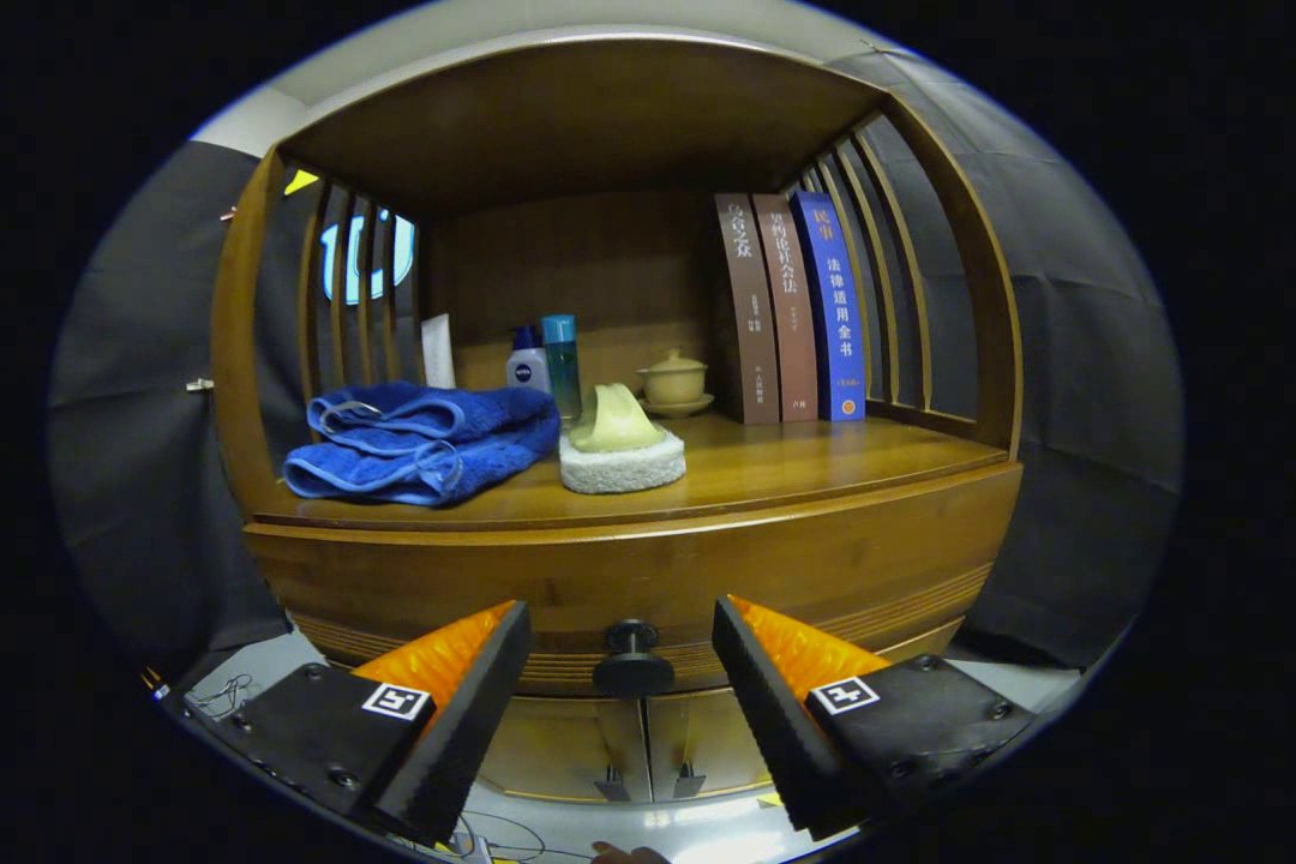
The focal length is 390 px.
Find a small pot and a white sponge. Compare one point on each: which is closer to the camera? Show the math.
Small pot: at (673, 379), depth ≈ 41.0 cm
White sponge: at (652, 466), depth ≈ 21.0 cm
Comparison: 21.0 < 41.0
Answer: white sponge
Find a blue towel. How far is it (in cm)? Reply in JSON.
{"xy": [427, 442], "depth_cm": 22.6}
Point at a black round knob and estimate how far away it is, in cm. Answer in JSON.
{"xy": [630, 637], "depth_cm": 16.2}
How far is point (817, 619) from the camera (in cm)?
17.4
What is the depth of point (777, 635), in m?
0.104
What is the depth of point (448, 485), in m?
0.195
